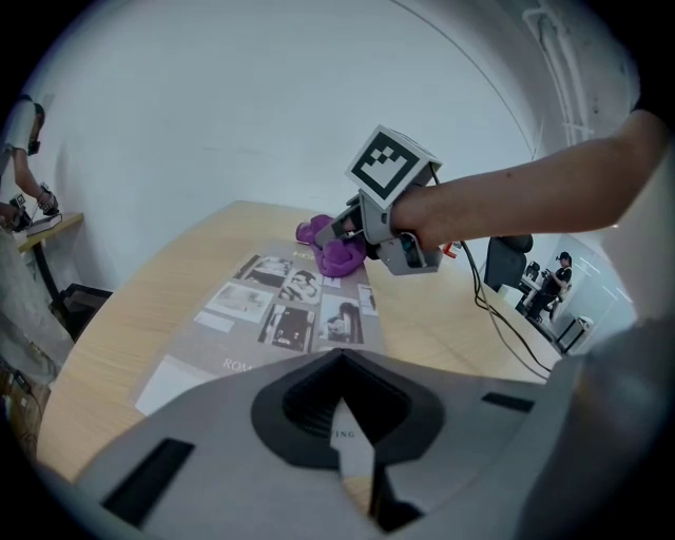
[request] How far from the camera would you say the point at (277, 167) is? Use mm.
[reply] approx. 605 mm
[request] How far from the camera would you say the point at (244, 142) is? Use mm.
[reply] approx. 510 mm
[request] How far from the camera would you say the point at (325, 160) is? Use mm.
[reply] approx. 633 mm
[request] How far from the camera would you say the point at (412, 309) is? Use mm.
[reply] approx. 256 mm
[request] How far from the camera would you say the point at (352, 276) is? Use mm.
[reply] approx. 225 mm
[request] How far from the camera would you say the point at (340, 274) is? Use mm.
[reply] approx. 216 mm
